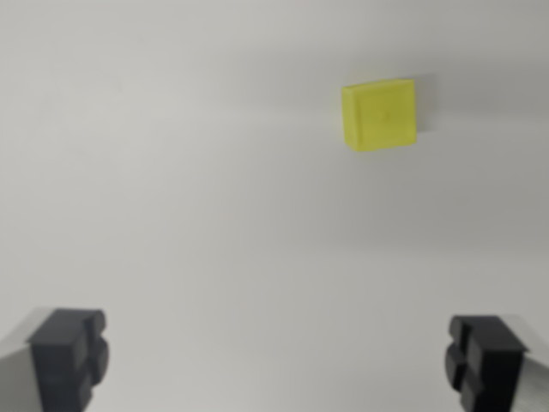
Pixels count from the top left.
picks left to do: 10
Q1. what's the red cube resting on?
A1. it's yellow, not red, and it's on a pale surface

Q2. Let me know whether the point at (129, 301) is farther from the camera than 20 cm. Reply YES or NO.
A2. YES

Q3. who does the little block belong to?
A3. i can't tell who owns it from a photo.

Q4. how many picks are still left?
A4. 10 picks

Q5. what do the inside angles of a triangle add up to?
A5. they add up to 180 degrees.

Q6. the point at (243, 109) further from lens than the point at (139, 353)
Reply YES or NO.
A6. NO

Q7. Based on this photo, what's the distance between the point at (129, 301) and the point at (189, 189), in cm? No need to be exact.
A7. 15 cm

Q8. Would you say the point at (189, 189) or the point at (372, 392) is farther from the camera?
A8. The point at (372, 392)

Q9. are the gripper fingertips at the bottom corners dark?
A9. yes, they're dark

